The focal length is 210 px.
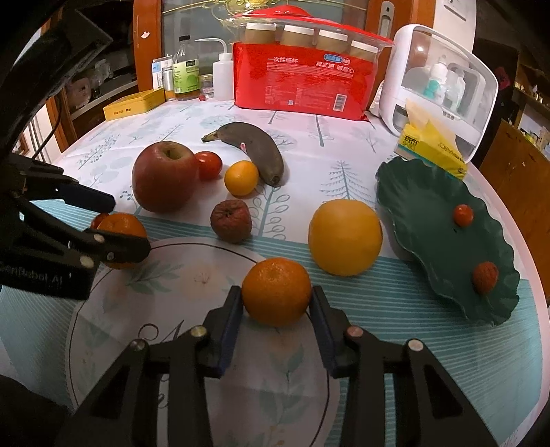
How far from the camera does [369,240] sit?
0.387 ft

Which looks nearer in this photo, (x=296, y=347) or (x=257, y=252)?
(x=296, y=347)

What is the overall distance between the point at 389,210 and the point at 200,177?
182 mm

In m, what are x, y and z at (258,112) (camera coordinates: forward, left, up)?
(0.358, 0.034, 0.242)

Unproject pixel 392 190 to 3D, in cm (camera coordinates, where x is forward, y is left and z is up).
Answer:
(19.8, -12.5, 5.0)

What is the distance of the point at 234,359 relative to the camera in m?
0.107

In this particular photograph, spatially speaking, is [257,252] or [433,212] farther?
[433,212]

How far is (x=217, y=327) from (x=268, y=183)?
0.494 ft

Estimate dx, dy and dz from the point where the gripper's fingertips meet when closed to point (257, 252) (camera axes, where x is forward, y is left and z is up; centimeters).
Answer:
(2.6, 1.4, 2.4)

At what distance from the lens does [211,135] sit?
0.259 meters

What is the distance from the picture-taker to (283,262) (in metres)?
0.112

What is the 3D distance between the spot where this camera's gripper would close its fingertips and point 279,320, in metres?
0.027

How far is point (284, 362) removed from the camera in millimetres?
108

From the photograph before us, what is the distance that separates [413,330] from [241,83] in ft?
1.480

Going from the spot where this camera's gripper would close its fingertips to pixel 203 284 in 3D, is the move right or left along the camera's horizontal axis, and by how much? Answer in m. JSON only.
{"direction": "left", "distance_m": 0.051}

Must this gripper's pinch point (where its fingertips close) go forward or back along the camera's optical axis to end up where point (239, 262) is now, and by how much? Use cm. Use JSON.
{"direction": "forward", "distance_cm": 2.0}

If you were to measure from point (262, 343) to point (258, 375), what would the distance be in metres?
0.021

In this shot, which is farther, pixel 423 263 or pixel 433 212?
pixel 433 212

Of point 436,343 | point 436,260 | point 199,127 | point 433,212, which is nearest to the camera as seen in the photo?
point 436,343

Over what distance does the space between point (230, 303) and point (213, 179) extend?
0.151 meters

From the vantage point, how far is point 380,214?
0.194m

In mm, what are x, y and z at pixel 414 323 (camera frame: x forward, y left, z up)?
(123, -105, -65)

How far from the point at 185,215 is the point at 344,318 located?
154mm

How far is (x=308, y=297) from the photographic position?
0.107m

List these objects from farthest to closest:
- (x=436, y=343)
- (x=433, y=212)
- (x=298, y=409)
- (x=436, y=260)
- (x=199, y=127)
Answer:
1. (x=199, y=127)
2. (x=433, y=212)
3. (x=436, y=260)
4. (x=436, y=343)
5. (x=298, y=409)

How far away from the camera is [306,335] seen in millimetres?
119

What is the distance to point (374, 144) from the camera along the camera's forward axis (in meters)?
0.310
